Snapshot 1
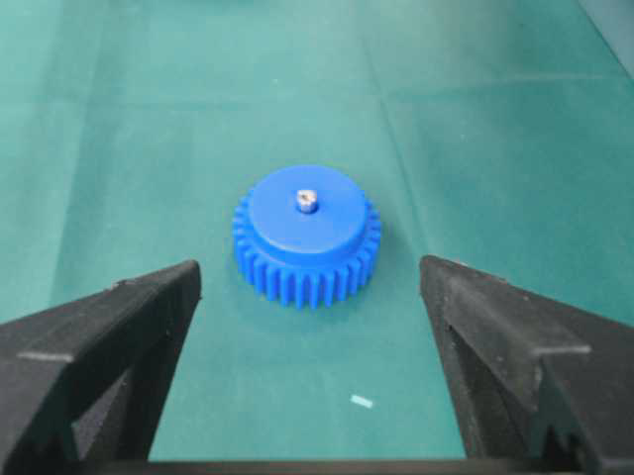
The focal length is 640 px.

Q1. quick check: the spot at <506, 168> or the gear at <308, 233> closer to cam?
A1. gear at <308, 233>

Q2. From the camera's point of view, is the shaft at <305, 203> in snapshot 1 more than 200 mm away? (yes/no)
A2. yes

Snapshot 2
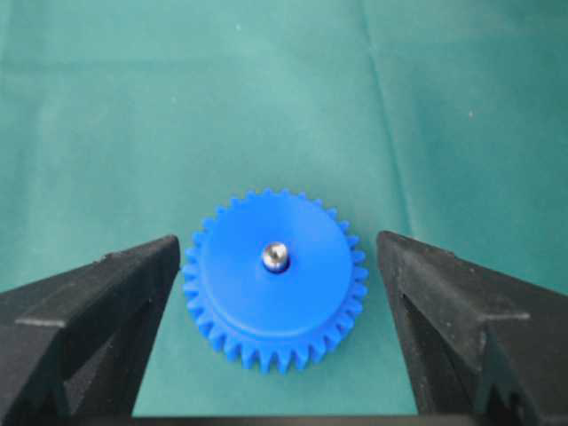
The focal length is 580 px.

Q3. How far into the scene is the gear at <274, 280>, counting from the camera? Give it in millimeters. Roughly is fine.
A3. 270

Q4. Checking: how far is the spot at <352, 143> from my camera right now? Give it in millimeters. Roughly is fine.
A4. 343

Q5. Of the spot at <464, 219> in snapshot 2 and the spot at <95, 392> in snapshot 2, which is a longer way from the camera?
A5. spot at <464, 219> in snapshot 2

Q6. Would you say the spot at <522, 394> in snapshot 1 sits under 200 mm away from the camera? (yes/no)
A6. yes

